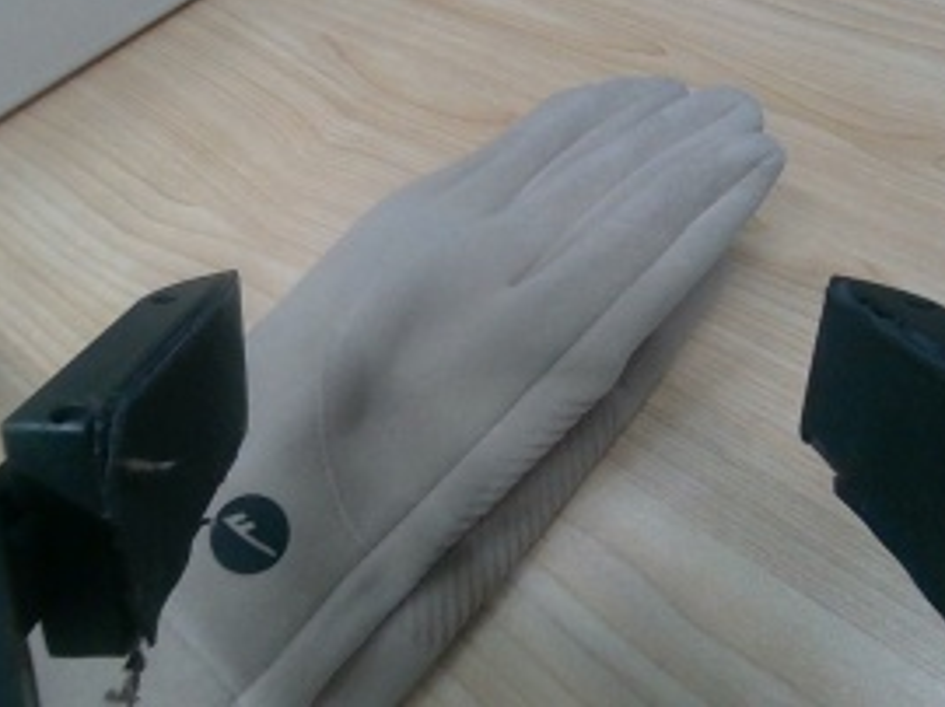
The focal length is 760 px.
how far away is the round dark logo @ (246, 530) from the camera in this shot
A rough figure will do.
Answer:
Around 15 centimeters.
